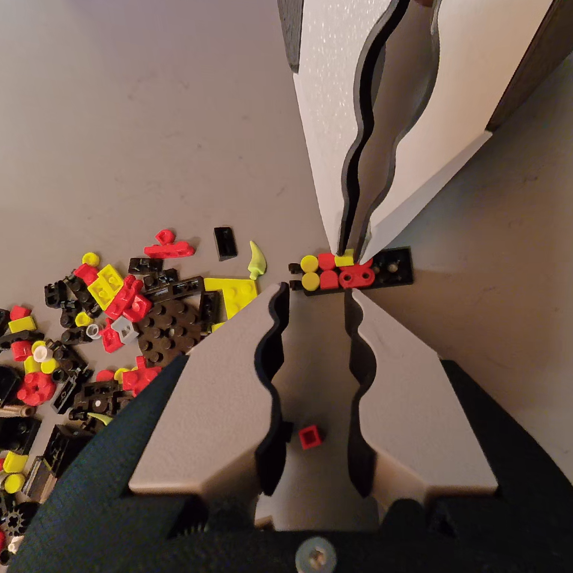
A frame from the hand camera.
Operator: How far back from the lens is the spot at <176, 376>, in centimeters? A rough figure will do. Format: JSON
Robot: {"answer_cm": 9}
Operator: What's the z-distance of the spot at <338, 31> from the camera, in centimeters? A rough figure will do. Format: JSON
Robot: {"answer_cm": 10}
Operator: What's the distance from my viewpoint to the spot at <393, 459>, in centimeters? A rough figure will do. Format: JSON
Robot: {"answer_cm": 6}
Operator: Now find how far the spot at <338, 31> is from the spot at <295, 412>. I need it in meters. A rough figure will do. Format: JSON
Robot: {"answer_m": 0.13}
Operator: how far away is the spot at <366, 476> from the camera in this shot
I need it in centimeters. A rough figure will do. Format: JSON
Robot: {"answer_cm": 7}
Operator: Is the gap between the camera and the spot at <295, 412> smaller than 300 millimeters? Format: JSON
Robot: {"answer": true}
